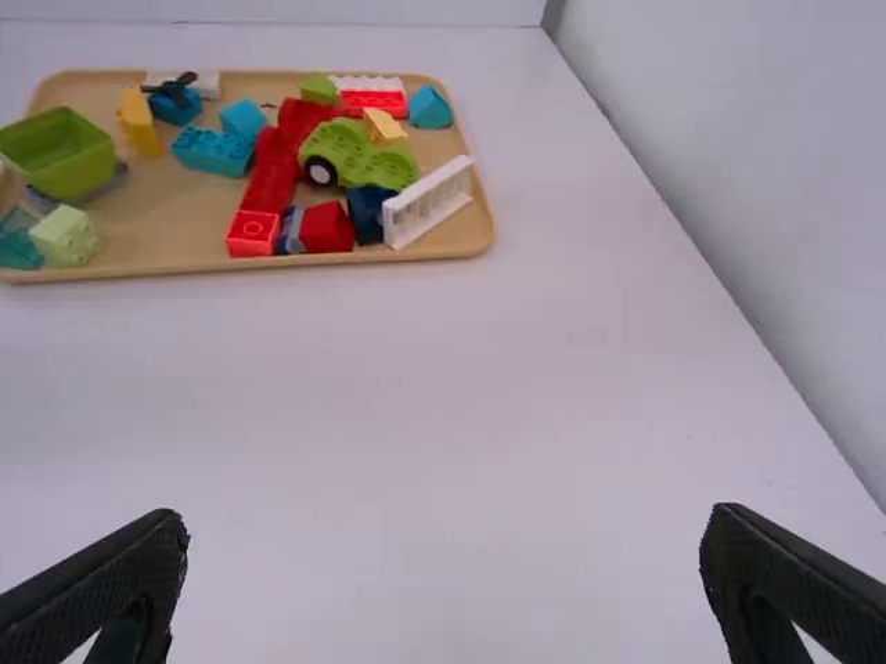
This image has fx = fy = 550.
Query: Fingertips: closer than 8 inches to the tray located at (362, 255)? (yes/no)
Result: No.
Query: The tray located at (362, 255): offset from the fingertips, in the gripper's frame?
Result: Left 2.5 inches, down 1.9 inches and forward 12.8 inches.
